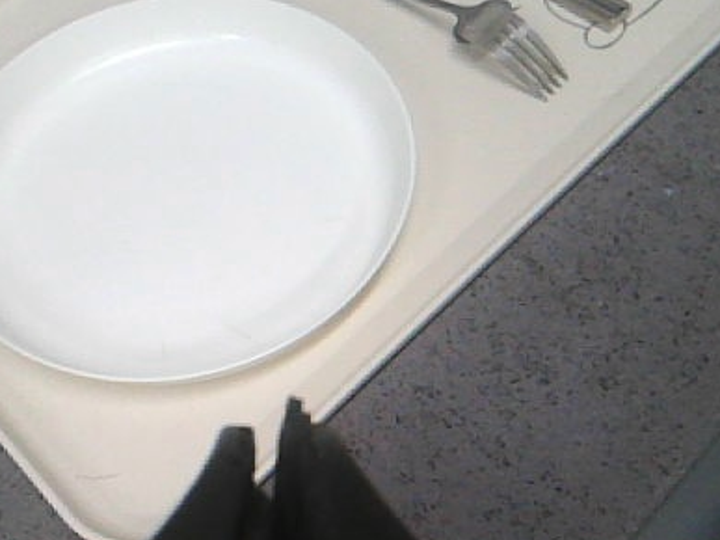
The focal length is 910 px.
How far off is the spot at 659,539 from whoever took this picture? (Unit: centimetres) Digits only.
28.5
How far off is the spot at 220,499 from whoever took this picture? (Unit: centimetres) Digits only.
9.8
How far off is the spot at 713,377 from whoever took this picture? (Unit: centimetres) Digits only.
31.4
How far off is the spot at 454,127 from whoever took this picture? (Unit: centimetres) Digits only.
37.6
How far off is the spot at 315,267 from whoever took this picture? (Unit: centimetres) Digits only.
33.9
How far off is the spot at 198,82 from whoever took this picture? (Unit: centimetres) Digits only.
39.2
